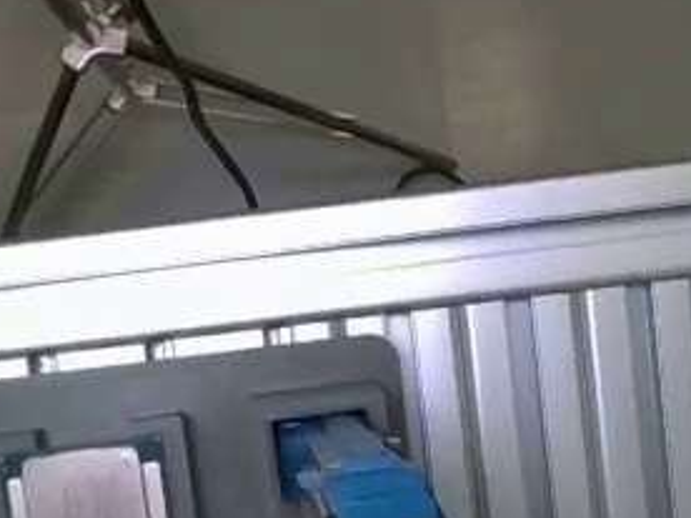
Taking depth into account, what's the distance between the point at (364, 324) and the point at (279, 331)? A rough figure will do.
0.03 meters.
In the actual world, the point at (639, 496) is how far from the point at (504, 476)?
Options: 0.10 meters | 0.05 meters
0.05 meters
From the camera, how far is the point at (504, 476)?
Options: 0.97 meters | 1.66 meters | 0.33 meters | 0.57 meters
0.33 meters
From where the camera stands, is the point at (301, 163) or the point at (542, 314) closer?
Options: the point at (301, 163) | the point at (542, 314)
the point at (542, 314)
